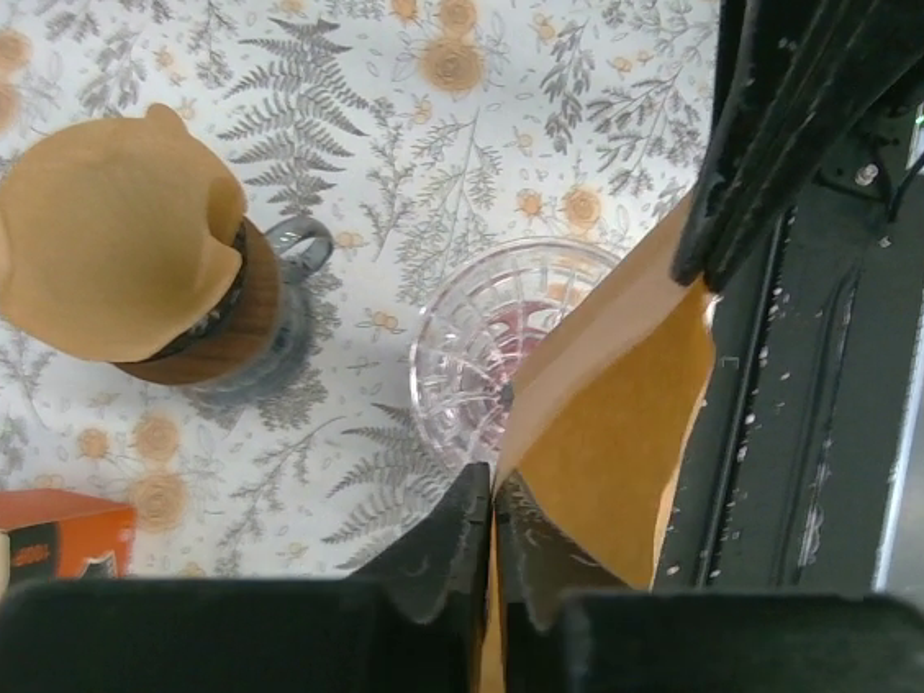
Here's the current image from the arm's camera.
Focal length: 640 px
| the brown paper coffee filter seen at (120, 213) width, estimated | 0.103 m |
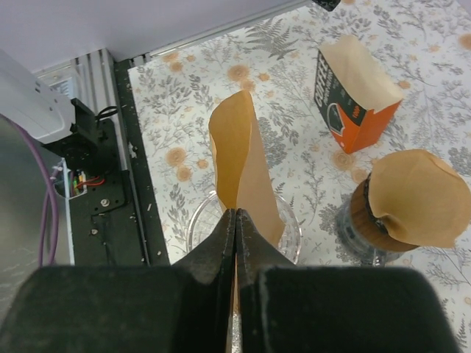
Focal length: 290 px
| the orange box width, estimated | 0.155 m |
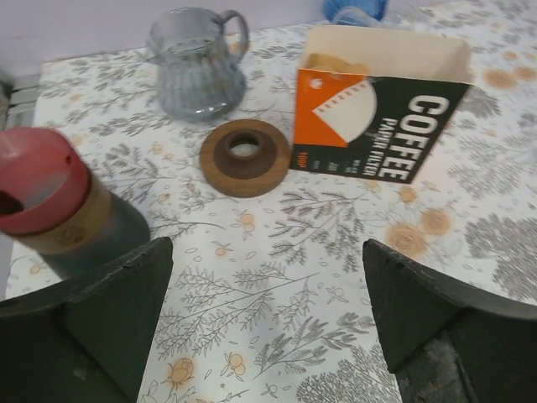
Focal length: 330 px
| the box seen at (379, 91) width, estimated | 0.128 m |
